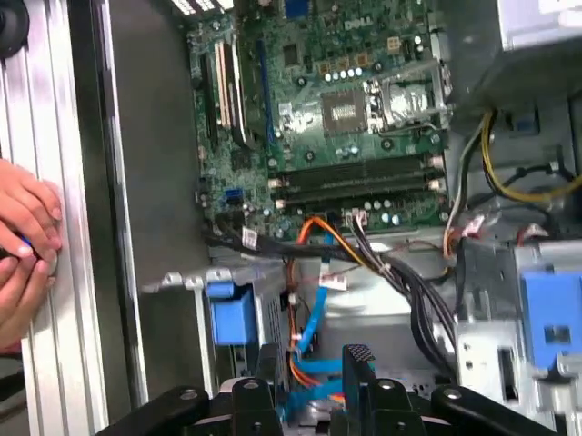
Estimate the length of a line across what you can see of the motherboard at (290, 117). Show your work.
Actual span ≈ 24.8 cm
Opposite edges: (196, 124), (446, 108)
Span in the image = √((446 − 196)² + (124 − 108)²) = 251 px
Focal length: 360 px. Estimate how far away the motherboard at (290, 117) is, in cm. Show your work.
Distance = focal length × actual span ÷ span in the image = 360 × 24.8 ÷ 251 = 35.6 cm
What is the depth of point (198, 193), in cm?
37.3
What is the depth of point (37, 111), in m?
0.465
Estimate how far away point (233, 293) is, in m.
0.230
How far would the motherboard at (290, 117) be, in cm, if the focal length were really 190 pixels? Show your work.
Distance = focal length × actual span ÷ span in the image = 190 × 24.8 ÷ 251 = 18.8 cm
